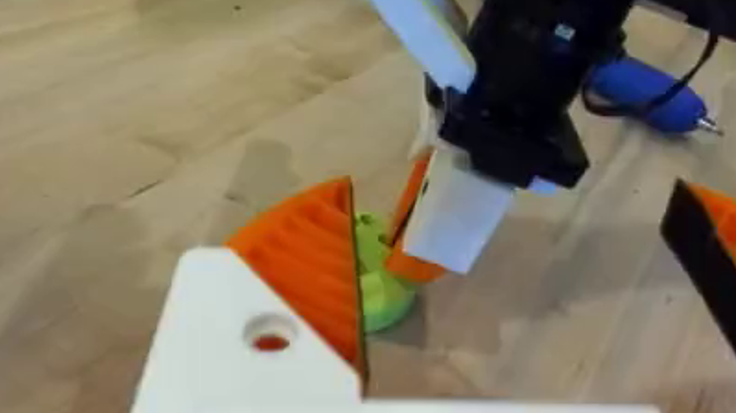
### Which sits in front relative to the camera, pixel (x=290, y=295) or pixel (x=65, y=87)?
Pixel (x=290, y=295).

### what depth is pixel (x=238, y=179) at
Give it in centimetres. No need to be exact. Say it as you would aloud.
Forty-five centimetres.

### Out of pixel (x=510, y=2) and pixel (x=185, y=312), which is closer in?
Pixel (x=185, y=312).

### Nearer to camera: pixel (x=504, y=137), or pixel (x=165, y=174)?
Pixel (x=504, y=137).

